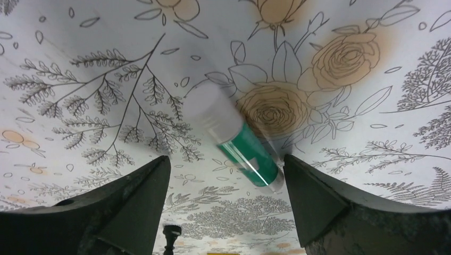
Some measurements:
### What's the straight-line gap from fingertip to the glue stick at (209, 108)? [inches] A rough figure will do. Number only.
2

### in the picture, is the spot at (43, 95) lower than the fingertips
no

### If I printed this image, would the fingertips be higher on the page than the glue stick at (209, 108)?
no

